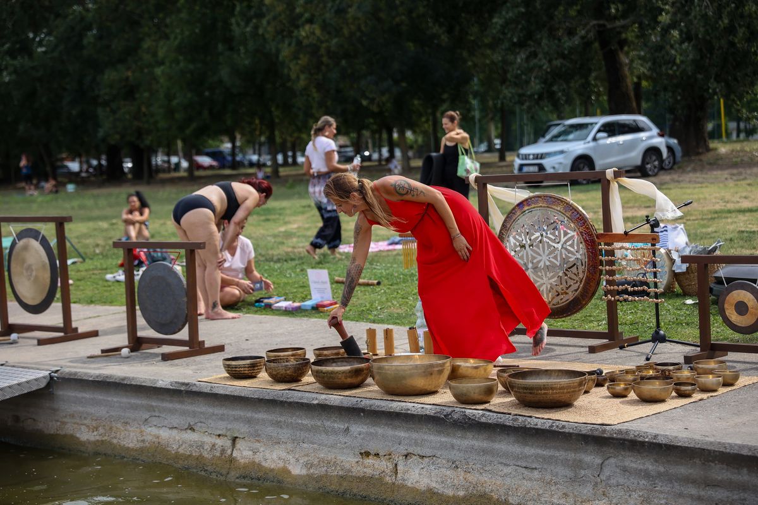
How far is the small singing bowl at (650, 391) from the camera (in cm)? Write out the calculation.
Opposite edges: (632, 389), (673, 389)
True size ≈ 22.2 cm
Size in pixels = 673 - 632 = 41 px
Focal length ≈ 1830 px
Distance = focal length · true size / size in pixels = 1830 · 22.2 / 41 = 990.9 cm
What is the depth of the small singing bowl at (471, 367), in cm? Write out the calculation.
Opposite edges: (451, 369), (493, 369)
True size ≈ 25.5 cm
Size in pixels = 493 - 451 = 42 px
Distance = focal length · true size / size in pixels = 1830 · 25.5 / 42 = 1111.1 cm
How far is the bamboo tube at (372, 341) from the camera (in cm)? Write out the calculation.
Opposite edges: (370, 327), (372, 355)
True size ≈ 19.7 cm
Size in pixels = √((372 - 370)² + (355 - 327)²) = 28 px
Distance = focal length · true size / size in pixels = 1830 · 19.7 / 28 = 1287.5 cm
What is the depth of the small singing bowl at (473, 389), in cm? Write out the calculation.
Opposite edges: (449, 389), (498, 388)
True size ≈ 27.1 cm
Size in pixels = √((498 - 449)² + (389 - 388)²) = 49 px
Distance = focal length · true size / size in pixels = 1830 · 27.1 / 49 = 1012.1 cm
